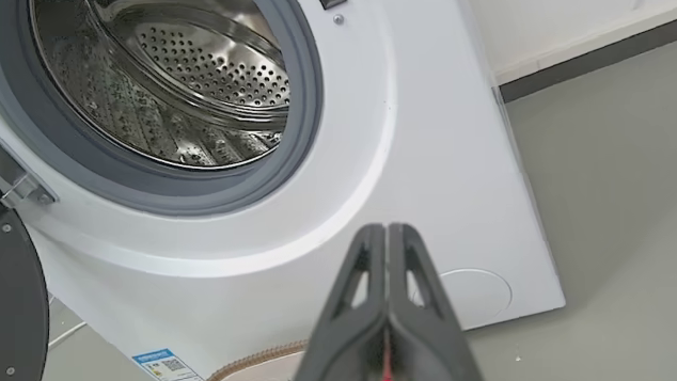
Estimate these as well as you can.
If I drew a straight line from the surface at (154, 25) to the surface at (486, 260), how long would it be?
About 651 mm.
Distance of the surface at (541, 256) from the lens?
About 584 mm.
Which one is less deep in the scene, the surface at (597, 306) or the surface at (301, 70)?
The surface at (301, 70).
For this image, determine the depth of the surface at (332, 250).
About 604 mm.
